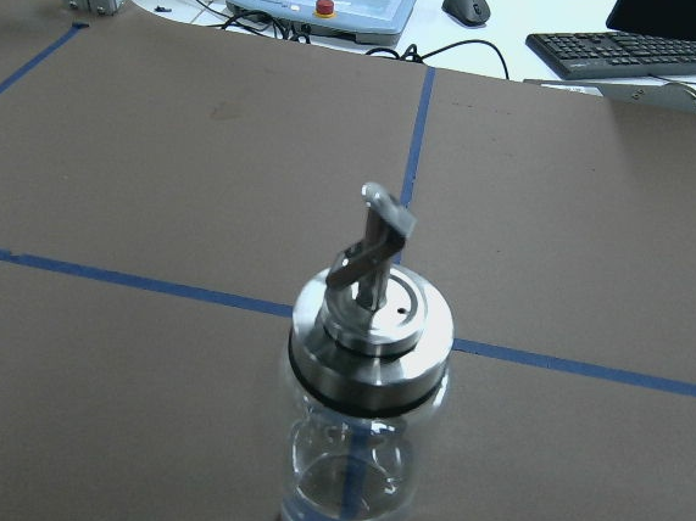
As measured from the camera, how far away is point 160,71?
0.60m

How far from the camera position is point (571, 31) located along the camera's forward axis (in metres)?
1.03

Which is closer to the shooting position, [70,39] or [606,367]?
[606,367]

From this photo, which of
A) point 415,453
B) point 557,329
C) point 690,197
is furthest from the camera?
point 690,197

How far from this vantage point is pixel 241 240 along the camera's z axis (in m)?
0.43

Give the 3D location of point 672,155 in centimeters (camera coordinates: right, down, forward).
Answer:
(33.7, -11.0, 57.7)

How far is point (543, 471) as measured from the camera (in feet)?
1.06

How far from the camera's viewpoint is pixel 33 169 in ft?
1.53

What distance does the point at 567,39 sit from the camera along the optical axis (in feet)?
3.17

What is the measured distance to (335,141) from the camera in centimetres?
53.6

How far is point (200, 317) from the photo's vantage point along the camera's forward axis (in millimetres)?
378

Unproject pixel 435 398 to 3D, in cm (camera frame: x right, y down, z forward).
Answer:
(2.8, 4.4, 18.0)

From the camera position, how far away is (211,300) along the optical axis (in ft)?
1.27

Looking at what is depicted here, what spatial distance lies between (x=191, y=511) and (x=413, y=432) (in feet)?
0.53

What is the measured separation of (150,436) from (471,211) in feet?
1.00

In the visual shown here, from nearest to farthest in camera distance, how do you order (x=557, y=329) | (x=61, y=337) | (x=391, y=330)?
1. (x=391, y=330)
2. (x=61, y=337)
3. (x=557, y=329)

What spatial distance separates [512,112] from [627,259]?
0.23m

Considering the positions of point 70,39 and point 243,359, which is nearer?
point 243,359

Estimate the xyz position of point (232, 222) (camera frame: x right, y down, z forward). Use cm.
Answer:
(-9.1, -3.0, 44.6)

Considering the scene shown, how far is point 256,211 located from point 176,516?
0.24 meters

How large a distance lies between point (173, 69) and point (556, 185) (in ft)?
1.34

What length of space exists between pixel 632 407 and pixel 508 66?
2.266 feet

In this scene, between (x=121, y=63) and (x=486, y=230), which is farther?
(x=121, y=63)
